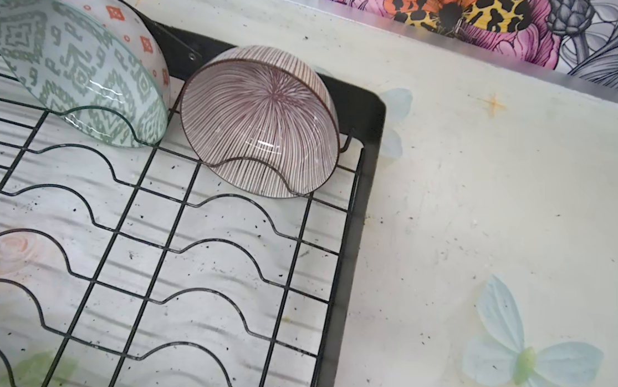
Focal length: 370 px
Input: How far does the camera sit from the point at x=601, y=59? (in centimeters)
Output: Looks like 45.2 centimeters.
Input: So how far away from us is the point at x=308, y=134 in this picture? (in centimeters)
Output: I'd estimate 29.5 centimeters.
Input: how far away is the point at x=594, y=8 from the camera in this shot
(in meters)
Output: That's 0.412 meters.
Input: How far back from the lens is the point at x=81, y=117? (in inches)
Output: I'd estimate 11.5 inches.
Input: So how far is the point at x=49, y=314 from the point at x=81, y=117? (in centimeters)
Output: Estimated: 14.5 centimeters.
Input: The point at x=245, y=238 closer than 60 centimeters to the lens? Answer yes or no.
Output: Yes.
